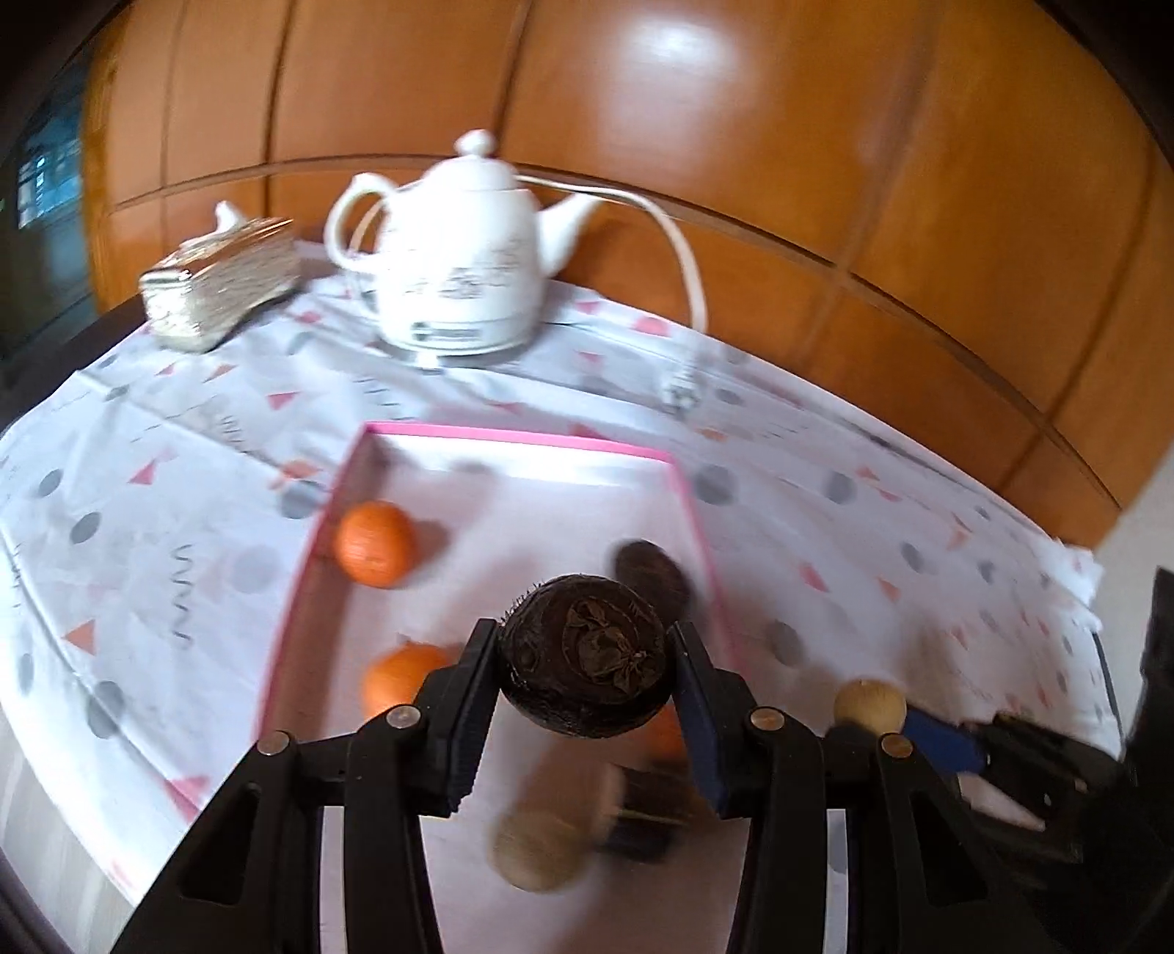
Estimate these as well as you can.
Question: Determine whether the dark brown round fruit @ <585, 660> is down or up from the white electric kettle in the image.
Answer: down

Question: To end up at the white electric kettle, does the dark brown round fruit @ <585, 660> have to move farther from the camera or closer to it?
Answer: farther

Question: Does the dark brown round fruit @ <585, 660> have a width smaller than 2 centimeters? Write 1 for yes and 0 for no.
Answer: 0

